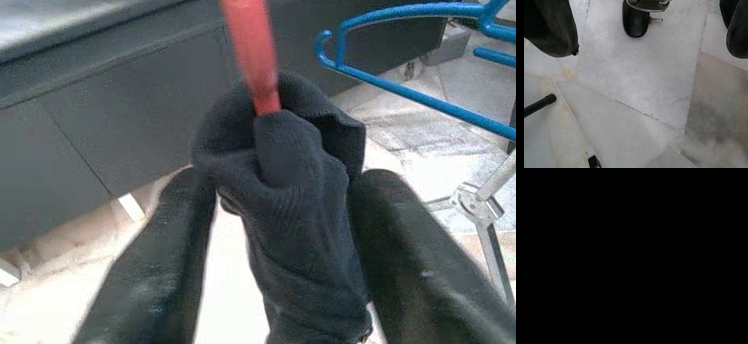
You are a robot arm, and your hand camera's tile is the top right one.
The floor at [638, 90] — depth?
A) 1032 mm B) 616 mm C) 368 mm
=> B)
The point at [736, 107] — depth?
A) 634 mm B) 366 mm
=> A)
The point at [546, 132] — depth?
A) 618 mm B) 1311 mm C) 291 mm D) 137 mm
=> A)
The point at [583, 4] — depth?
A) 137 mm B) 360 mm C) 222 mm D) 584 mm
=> D)
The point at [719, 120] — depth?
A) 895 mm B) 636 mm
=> B)
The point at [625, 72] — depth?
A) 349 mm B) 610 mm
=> B)
